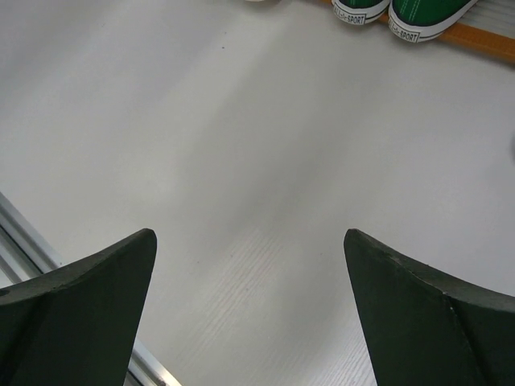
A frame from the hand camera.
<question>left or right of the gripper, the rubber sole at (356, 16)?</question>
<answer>Right.</answer>
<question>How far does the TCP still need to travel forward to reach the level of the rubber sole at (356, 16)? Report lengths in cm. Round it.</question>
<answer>29 cm.</answer>
